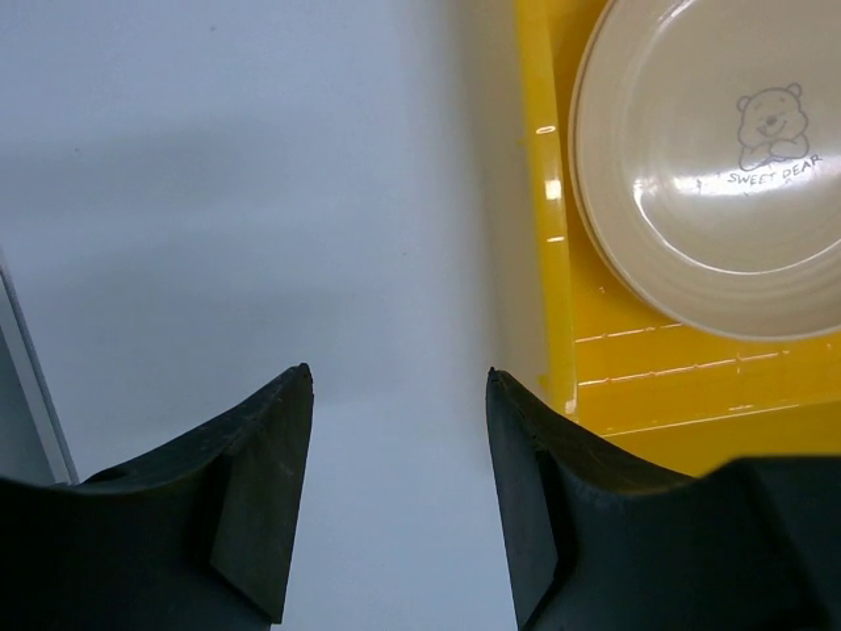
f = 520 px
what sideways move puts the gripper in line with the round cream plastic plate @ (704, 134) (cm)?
Right: 14.4 cm
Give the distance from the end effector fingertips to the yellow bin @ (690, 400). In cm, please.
About 22.1 cm
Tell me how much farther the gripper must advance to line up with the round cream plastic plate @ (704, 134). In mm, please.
About 144 mm
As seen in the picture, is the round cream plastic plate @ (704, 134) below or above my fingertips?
Above
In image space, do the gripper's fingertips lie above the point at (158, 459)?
Yes
